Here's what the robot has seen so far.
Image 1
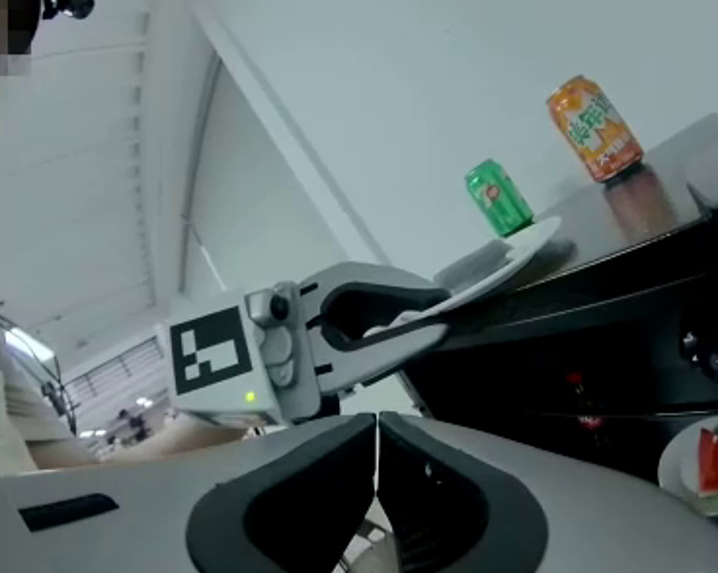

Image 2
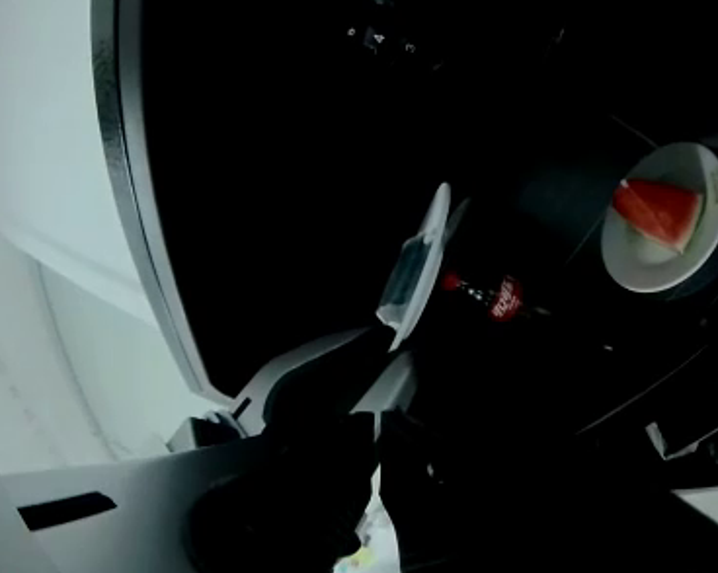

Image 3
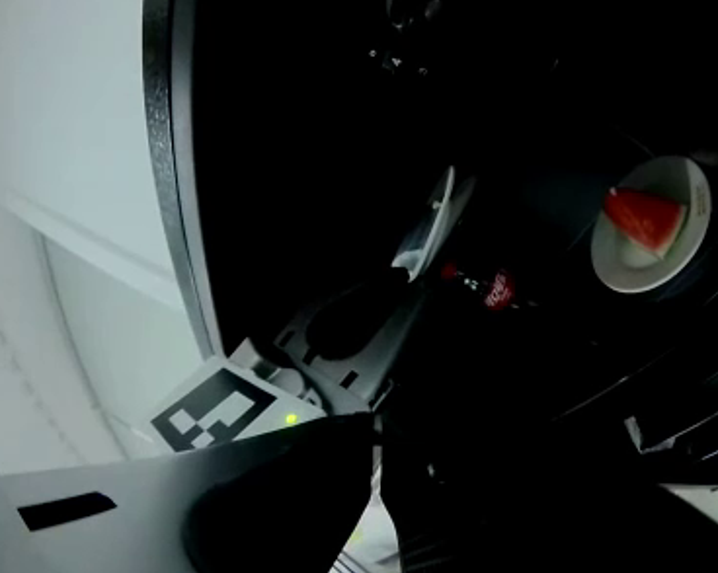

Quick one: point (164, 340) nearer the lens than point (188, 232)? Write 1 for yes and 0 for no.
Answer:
0
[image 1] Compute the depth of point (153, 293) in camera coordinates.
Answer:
~3.51 metres
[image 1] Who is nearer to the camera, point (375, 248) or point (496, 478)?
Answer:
point (496, 478)
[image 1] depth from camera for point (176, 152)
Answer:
~1.71 metres
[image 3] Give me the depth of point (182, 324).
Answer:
~1.03 metres
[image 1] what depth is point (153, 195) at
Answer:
~2.05 metres
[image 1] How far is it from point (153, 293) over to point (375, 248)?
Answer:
~3.91 metres
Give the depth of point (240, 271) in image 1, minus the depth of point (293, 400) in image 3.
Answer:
1.72 metres
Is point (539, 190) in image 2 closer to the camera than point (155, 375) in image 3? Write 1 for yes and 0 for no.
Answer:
1
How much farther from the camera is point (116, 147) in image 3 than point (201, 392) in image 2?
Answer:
0.33 metres
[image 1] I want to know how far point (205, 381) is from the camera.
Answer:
~0.17 metres
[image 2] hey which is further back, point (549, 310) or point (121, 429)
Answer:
point (121, 429)
